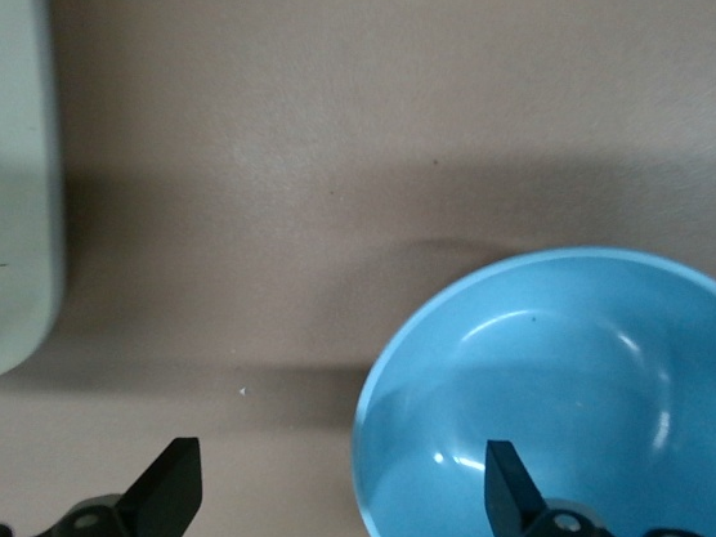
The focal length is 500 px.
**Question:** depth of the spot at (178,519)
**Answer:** 13.6 centimetres.

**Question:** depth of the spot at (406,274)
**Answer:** 19.2 centimetres.

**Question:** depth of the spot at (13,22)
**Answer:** 15.8 centimetres.

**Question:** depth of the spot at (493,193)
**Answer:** 18.4 centimetres.

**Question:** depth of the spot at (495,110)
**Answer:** 17.9 centimetres.

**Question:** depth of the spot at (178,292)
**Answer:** 20.3 centimetres.

